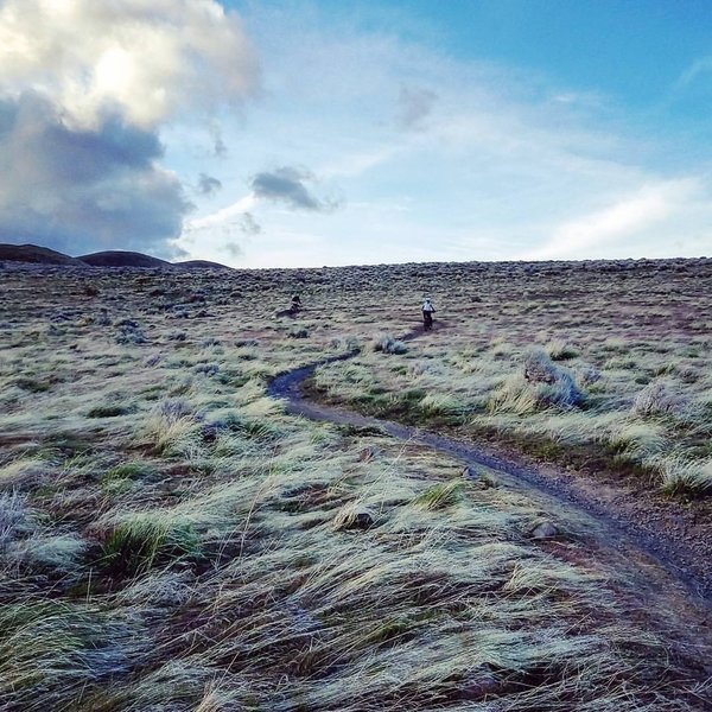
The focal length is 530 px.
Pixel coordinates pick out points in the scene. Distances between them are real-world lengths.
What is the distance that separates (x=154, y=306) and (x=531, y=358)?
41283 mm

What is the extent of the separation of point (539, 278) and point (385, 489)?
55559 millimetres

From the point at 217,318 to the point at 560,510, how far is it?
34.9 metres

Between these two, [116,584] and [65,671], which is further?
[116,584]

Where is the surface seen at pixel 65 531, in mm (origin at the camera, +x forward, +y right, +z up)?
(4539, -2506, -1512)

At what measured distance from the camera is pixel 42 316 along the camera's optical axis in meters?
39.9

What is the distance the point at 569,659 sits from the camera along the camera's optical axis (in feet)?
9.63

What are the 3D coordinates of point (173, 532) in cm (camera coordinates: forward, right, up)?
(436, -151, -146)

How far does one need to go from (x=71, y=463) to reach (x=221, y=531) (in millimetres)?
3055

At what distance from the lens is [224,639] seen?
3.12m

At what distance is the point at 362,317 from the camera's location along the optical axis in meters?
35.2

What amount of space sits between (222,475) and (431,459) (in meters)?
2.71

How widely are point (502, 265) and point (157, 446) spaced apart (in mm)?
72163

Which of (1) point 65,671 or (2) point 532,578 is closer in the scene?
(1) point 65,671

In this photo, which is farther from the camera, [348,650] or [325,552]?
[325,552]

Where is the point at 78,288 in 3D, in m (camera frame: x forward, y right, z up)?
(56.12, -29.59, 7.16)

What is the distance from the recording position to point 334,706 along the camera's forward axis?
2.62 m

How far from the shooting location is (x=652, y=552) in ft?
15.6

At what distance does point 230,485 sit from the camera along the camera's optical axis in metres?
5.75

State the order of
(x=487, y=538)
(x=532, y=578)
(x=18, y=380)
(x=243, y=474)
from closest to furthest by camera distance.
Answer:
(x=532, y=578), (x=487, y=538), (x=243, y=474), (x=18, y=380)

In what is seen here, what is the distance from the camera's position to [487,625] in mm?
3244

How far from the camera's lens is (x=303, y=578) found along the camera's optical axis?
3838 mm

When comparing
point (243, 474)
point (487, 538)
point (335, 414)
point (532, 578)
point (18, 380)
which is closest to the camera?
point (532, 578)
